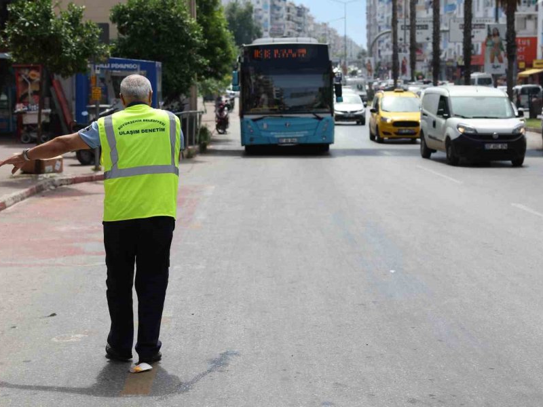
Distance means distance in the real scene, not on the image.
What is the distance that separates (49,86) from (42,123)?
155 centimetres

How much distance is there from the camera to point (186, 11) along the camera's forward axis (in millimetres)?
28478

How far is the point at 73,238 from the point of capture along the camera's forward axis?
1131 cm

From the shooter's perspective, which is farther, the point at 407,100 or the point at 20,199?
the point at 407,100

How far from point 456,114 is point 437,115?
104cm

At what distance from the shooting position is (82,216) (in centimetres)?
1350

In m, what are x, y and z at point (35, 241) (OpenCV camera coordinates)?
(-2.73, 0.44, 11.08)

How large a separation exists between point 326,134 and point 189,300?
1924 centimetres

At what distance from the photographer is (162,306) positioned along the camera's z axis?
5.89 m

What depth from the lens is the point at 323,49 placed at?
26.9m

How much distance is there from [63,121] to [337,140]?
11.3 metres

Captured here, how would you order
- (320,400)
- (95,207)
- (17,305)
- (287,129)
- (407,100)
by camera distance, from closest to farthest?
(320,400)
(17,305)
(95,207)
(287,129)
(407,100)

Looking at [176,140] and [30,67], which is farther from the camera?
[30,67]

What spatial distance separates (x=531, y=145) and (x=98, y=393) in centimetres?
2833

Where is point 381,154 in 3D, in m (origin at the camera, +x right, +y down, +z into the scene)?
(3.14, -1.40, 27.28)

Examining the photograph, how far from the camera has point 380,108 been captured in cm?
3391

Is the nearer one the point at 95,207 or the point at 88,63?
the point at 95,207

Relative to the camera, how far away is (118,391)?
5.32 metres

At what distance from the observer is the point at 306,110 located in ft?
87.2

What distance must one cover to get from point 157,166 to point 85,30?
47.2ft

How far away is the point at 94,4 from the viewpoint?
3553 centimetres

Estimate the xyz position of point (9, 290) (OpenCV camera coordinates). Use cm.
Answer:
(-225, 75, 821)

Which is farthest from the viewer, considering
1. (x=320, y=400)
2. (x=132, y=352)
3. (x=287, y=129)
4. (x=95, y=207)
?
(x=287, y=129)
